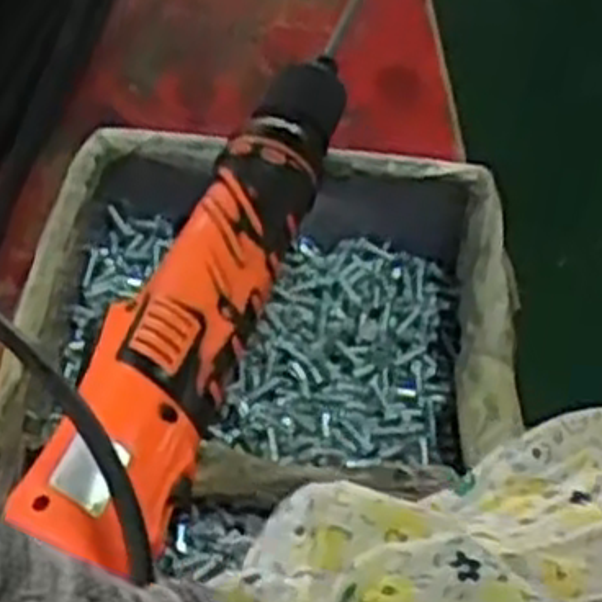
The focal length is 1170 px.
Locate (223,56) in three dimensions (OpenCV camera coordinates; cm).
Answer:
(-4.2, -13.1, 63.2)

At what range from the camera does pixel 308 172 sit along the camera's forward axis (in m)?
0.443

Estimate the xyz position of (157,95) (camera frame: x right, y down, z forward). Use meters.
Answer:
(-0.072, -0.103, 0.585)

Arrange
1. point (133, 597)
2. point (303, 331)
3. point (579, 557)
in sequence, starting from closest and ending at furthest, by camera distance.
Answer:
point (133, 597) → point (579, 557) → point (303, 331)

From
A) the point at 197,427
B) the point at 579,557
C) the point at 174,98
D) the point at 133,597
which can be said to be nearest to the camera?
the point at 133,597

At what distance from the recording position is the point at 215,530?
40.4cm

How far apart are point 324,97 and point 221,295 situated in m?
0.104

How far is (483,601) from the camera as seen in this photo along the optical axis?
0.201m

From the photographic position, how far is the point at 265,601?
0.623ft

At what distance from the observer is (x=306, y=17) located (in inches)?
26.00

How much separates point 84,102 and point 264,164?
19.2cm

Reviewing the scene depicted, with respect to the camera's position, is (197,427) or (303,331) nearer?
(197,427)

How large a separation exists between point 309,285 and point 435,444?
8.7cm

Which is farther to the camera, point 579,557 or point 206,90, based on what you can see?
point 206,90

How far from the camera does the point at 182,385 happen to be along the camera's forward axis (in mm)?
385

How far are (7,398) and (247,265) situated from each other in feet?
0.313

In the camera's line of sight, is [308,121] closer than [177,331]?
No

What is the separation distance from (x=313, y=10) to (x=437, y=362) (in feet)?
0.857

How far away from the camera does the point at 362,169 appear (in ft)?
1.571

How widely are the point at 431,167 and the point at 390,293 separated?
54 millimetres

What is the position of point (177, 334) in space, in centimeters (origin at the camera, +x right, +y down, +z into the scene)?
(-4.1, 1.1, 38.9)

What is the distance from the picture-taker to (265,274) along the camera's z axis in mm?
417

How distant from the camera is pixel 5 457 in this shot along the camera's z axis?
38.7 centimetres
